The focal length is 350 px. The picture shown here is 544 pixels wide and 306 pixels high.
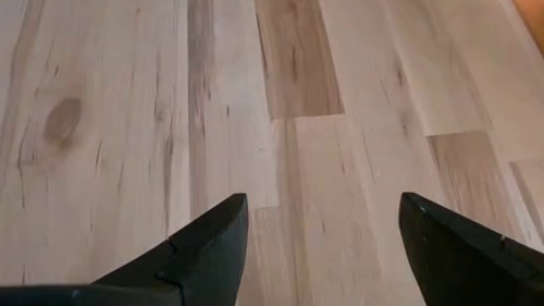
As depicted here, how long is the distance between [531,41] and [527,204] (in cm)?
12.3

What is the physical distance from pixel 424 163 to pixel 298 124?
0.073 metres

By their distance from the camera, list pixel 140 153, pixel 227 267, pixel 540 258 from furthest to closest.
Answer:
pixel 140 153 → pixel 227 267 → pixel 540 258

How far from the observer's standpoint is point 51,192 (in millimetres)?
179

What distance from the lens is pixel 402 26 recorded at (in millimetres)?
233

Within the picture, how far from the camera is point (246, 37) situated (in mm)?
224

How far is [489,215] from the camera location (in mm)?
180

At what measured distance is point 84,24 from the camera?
22.3cm

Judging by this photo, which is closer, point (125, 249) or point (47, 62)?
point (125, 249)

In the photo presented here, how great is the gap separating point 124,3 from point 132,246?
0.511 ft

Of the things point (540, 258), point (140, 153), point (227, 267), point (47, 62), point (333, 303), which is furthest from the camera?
point (47, 62)

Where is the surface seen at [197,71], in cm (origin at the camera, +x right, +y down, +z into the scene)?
(-4.4, -4.8, 21.2)

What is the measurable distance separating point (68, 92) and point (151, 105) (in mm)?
47

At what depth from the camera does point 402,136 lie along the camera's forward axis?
0.198 metres

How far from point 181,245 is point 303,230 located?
0.108m

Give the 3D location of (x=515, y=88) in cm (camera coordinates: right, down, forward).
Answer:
(15.5, -4.1, 21.4)

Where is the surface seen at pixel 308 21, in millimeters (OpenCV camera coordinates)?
(24, -87, 231)

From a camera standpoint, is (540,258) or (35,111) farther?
(35,111)

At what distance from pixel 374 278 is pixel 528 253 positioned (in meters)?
0.108

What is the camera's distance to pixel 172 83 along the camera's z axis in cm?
20.7

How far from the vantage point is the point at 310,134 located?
7.74 inches

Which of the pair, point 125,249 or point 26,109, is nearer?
point 125,249

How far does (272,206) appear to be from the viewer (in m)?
0.179
